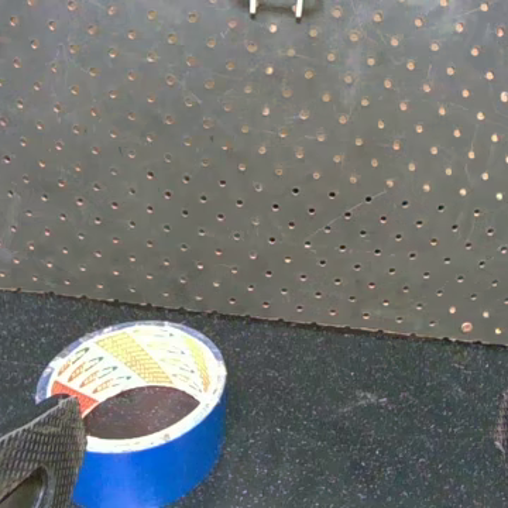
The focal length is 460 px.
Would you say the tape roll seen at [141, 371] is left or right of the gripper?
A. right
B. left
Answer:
B
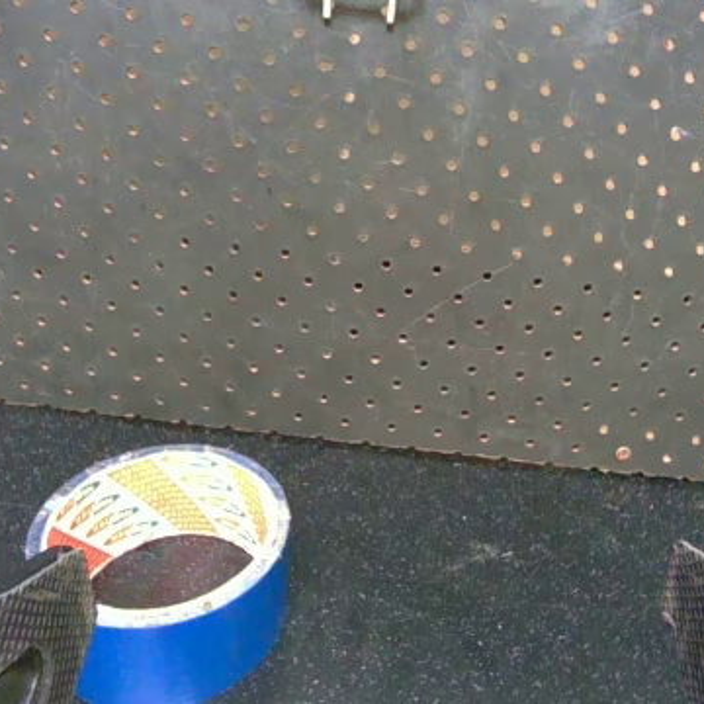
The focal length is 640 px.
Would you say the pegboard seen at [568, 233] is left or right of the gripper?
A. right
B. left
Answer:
A
